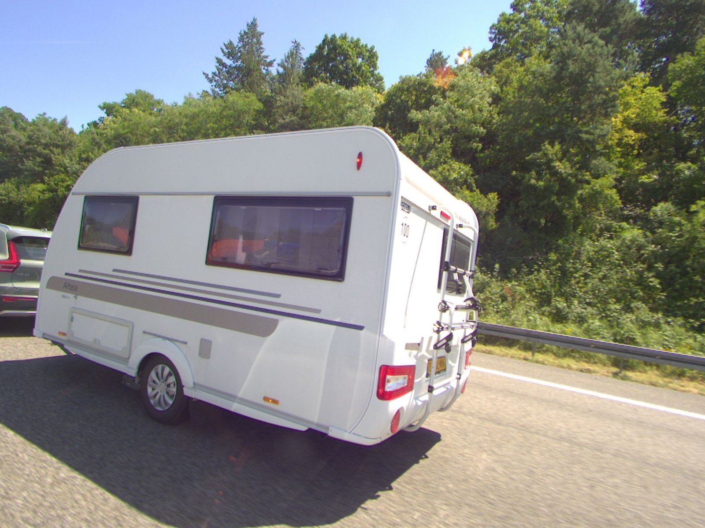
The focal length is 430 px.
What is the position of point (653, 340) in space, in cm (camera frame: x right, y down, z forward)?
(863, 214, 1286)

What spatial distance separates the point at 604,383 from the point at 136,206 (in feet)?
31.6

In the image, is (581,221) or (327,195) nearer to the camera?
(327,195)

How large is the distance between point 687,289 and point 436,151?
15.2 m

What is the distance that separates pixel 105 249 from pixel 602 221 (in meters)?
19.7

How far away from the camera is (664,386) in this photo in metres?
10.1

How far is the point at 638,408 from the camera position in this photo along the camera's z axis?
23.9ft

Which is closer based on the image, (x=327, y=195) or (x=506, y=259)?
(x=506, y=259)

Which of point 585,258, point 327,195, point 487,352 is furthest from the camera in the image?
point 585,258

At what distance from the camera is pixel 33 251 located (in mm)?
5779

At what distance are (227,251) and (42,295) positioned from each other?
12.2 ft

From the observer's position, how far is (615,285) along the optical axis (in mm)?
15234

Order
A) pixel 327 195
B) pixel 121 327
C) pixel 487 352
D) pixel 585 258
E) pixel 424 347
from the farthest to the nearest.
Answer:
1. pixel 585 258
2. pixel 121 327
3. pixel 327 195
4. pixel 424 347
5. pixel 487 352

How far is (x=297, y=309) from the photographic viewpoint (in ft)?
10.2

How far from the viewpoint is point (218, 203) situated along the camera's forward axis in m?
3.64

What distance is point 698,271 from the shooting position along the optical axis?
14.2m

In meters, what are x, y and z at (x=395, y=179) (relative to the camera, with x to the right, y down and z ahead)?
(0.28, -0.53, 2.87)

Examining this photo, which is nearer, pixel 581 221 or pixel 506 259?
pixel 506 259

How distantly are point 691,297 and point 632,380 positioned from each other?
5.49 metres

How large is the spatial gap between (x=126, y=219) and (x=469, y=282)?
3375mm

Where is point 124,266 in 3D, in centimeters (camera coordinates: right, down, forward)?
(-222, 2, 414)

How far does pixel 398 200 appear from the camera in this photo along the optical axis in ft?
9.25

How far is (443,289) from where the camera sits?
9.08ft
